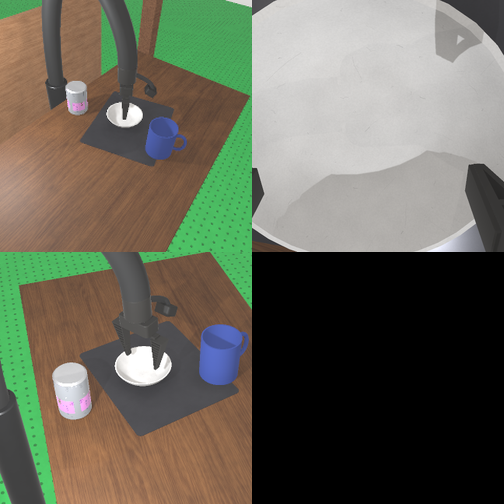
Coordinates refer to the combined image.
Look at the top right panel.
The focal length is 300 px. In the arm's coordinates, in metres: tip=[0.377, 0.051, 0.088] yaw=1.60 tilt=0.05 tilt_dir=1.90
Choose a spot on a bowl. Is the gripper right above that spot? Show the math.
Bowl: pixel (360, 121)
Going straight down, the gripper lands at: (364, 128)
Gap right in the image ≈ -0.002 m
Gap up in the image ≈ 0.004 m
Image right, in the arm's axes = (cos(yaw), sin(yaw)) = (cos(1.60), sin(1.60)) = (-0.029, 1.000)
Image up, in the arm's axes = (-sin(yaw), cos(yaw)) = (-1.000, -0.029)
Move = gap right × image right + gap up × image up = -0.002 × (-0.029, 1.000) + 0.004 × (-1.000, -0.029) = (-0.004, -0.002) m
Target = tip + move = (0.377, 0.051) + (-0.004, -0.002) = (0.373, 0.049) m
Distance to move = √((-0.004)² + (-0.002)²) = 0.004 m
Lined up (within 0.02 m)? 0.004 < 0.02, so yes
